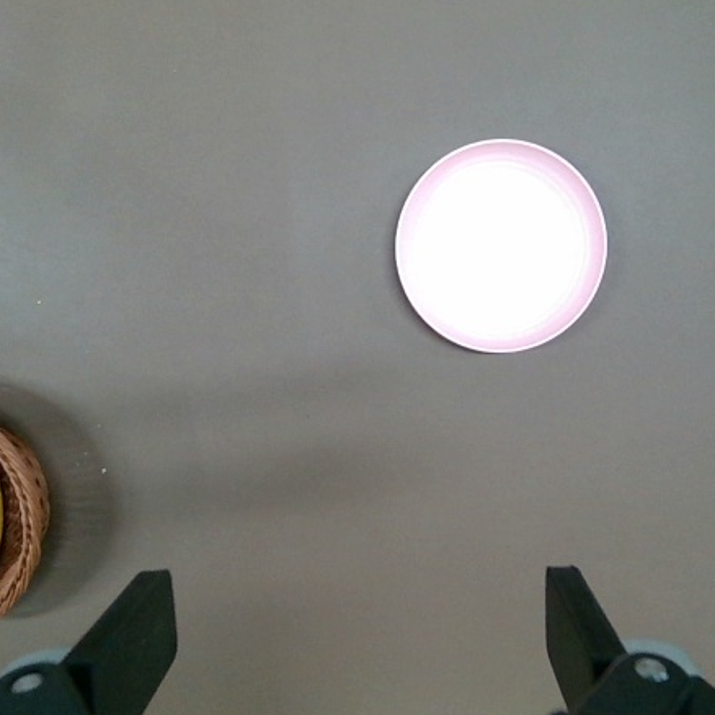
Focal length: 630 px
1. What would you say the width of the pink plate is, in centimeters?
about 19.5 cm
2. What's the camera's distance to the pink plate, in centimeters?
about 59.9 cm
